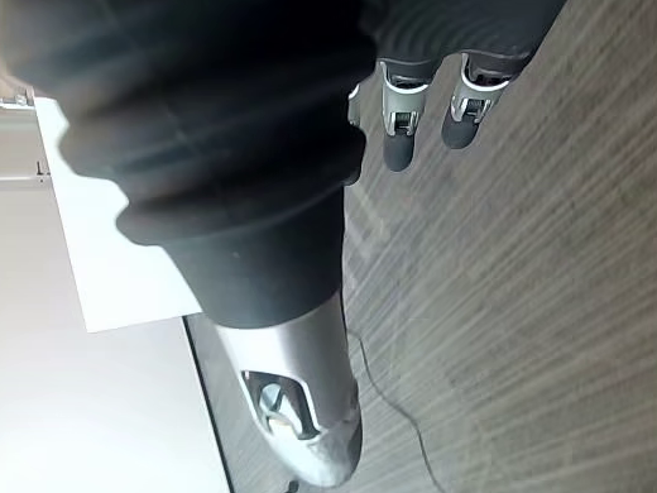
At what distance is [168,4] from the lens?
79mm

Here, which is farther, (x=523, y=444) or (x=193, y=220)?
(x=523, y=444)

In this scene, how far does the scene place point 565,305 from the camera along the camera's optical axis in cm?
67.0

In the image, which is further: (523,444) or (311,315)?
(523,444)

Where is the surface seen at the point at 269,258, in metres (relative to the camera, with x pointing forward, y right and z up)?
(0.111, -0.017, -0.004)

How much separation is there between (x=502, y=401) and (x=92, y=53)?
90.7 cm

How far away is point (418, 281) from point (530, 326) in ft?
0.94

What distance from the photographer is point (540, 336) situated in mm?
714

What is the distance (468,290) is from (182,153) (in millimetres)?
827

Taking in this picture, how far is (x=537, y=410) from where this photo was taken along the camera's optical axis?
0.73 metres

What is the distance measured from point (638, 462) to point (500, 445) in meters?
0.26

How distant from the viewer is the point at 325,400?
13.5cm

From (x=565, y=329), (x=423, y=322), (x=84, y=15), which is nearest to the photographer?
(x=84, y=15)

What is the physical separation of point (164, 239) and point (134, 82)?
39 millimetres

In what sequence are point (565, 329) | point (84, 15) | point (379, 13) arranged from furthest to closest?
point (565, 329) > point (379, 13) > point (84, 15)

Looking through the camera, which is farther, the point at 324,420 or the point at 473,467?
the point at 473,467

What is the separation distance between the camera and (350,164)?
111mm

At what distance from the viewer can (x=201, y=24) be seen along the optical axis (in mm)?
83

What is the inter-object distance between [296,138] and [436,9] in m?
0.06

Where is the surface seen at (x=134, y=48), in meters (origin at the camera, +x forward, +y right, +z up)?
(0.084, -0.042, 0.042)

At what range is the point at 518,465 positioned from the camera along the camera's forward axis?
2.553 ft

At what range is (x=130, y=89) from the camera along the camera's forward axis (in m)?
0.09

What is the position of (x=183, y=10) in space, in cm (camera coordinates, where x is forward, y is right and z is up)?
(8.1, -3.0, 4.8)
